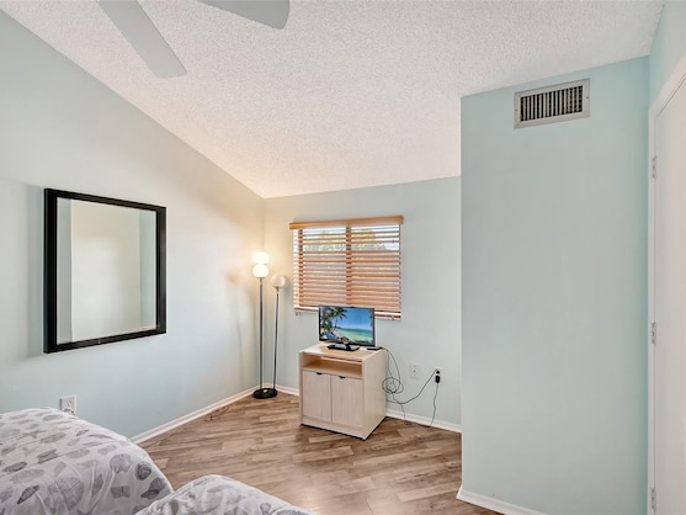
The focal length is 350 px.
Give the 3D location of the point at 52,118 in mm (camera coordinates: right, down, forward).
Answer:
(-1977, -945, 2466)

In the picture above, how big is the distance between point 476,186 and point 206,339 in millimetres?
2832

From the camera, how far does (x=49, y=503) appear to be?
130cm

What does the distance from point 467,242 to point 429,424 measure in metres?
1.84

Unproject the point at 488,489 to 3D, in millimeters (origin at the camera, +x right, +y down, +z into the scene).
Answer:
(859, 1367, 2037)

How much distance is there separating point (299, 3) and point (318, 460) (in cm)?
285

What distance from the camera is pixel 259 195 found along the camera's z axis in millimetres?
4071

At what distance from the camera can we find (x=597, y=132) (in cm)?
177

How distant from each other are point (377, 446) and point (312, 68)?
8.99 feet

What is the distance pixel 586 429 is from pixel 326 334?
2112mm

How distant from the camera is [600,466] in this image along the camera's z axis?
1754 millimetres

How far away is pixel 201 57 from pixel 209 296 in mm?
2139

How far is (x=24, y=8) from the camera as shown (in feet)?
7.05

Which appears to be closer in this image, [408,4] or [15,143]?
[408,4]

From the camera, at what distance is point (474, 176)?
2.09m

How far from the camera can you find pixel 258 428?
3128 millimetres

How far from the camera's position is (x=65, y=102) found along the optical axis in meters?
2.52

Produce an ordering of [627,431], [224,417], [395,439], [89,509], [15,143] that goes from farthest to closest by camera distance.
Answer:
[224,417]
[395,439]
[15,143]
[627,431]
[89,509]

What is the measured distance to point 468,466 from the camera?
2.11m

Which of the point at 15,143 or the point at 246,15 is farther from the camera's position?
the point at 15,143

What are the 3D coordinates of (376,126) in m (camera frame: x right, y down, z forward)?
(0.25, -0.96, 2.56)

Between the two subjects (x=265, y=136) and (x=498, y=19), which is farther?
(x=265, y=136)

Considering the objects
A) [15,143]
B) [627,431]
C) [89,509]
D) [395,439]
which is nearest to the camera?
[89,509]
